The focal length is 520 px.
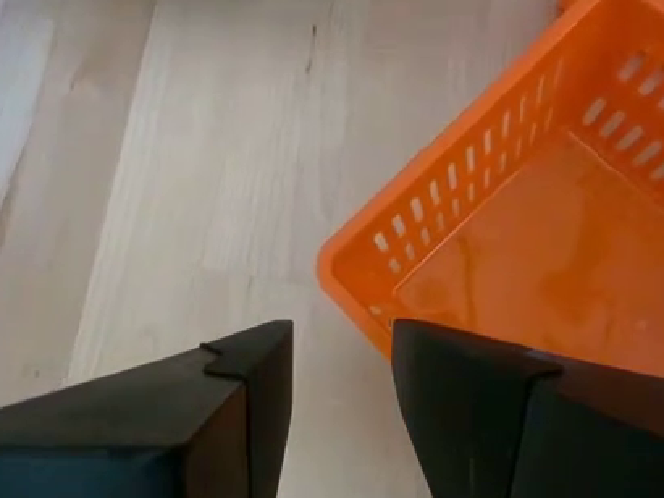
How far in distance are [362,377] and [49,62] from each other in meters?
0.20

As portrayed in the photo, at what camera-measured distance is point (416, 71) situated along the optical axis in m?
0.21

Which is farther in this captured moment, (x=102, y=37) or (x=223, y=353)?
(x=102, y=37)

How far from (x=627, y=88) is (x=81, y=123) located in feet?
0.70

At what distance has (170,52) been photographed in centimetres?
23.1

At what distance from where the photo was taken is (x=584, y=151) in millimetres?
198

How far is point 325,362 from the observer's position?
19.0cm

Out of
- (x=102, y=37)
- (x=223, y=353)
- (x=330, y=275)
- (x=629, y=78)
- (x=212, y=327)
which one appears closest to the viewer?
(x=223, y=353)

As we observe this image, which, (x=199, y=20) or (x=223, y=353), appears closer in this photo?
(x=223, y=353)

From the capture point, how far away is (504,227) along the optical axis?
0.20m

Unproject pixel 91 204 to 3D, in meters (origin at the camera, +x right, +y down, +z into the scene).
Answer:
(-0.104, -0.019, 0.218)

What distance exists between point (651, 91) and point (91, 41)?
228mm

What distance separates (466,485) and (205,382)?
0.142ft

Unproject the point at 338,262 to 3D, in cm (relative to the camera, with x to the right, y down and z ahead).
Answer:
(0.1, 0.4, 14.2)

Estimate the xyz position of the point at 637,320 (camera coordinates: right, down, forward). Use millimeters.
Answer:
(102, 24, 182)

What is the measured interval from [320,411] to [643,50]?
15.0 centimetres

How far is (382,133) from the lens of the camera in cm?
20.9

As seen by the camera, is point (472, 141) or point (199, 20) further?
point (199, 20)

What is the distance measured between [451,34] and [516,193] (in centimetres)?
7.1

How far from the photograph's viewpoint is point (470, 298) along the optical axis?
0.624 feet

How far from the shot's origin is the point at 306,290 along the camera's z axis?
198mm

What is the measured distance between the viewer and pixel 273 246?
0.667ft

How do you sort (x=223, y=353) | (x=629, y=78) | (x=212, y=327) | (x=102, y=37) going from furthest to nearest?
1. (x=102, y=37)
2. (x=212, y=327)
3. (x=629, y=78)
4. (x=223, y=353)
